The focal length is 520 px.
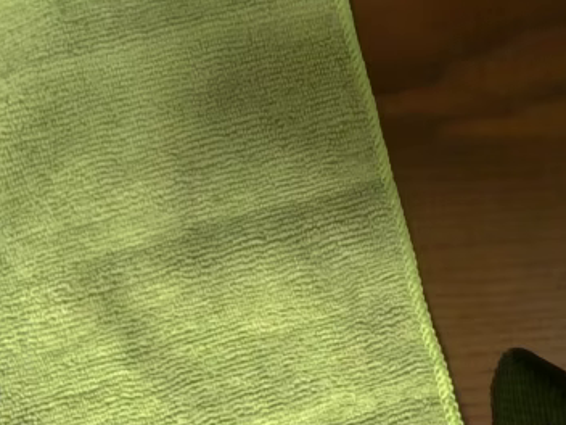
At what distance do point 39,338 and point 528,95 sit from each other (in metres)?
0.178

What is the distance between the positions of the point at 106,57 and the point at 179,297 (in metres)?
0.080

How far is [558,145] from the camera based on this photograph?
0.181 meters

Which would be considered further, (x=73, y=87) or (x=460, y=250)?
(x=460, y=250)

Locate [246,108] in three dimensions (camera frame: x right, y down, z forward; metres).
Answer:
(-0.012, -0.033, 0.166)

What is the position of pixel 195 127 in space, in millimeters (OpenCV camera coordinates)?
(-28, -27, 164)

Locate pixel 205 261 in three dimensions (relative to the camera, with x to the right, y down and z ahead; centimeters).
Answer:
(-2.6, 1.6, 16.8)

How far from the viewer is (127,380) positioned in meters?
0.167

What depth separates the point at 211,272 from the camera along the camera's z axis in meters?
0.168

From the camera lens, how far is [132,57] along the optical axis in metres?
0.159

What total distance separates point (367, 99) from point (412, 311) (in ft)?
0.234

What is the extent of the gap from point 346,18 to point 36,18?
9.8 cm

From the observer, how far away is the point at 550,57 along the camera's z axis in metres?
0.178

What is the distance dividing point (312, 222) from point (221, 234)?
3.0 centimetres

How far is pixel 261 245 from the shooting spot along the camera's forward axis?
17.0 cm

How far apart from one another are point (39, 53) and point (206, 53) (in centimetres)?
5.2

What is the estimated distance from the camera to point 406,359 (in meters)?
0.179

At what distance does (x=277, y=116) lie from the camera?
0.549 ft

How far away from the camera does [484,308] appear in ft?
0.595
